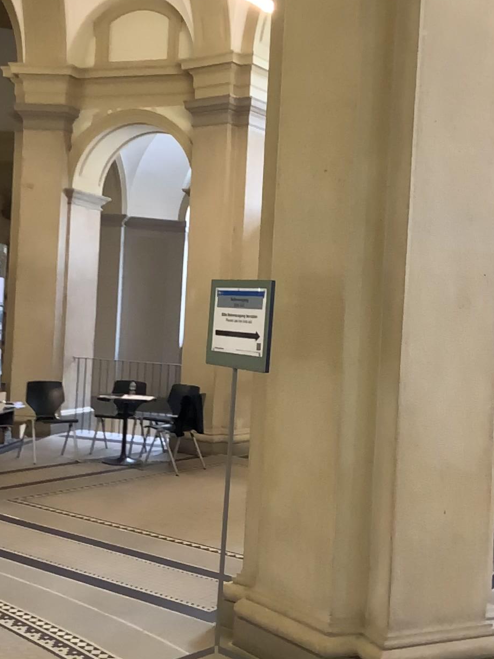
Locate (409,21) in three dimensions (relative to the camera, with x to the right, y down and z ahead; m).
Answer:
(0.72, -1.37, 3.80)

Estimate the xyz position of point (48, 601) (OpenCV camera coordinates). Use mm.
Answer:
(-1079, 1480, 4763)

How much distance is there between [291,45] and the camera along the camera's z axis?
14.2 ft

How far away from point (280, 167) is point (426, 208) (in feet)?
2.79

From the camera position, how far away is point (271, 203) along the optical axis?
4.36 metres

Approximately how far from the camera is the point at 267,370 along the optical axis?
417 cm

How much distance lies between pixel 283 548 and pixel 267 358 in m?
0.94

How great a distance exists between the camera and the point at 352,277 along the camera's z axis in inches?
154

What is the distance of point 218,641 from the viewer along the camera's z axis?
4226mm

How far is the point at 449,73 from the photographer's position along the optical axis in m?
3.90

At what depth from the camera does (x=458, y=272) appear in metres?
3.95

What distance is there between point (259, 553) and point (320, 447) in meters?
0.66

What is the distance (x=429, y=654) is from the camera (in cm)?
387

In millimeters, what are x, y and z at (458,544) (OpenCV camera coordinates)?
(989, 1007, 4024)

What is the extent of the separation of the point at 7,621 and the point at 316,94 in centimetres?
305

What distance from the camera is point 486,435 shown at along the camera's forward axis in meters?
4.06

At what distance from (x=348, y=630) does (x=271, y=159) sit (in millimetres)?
2310
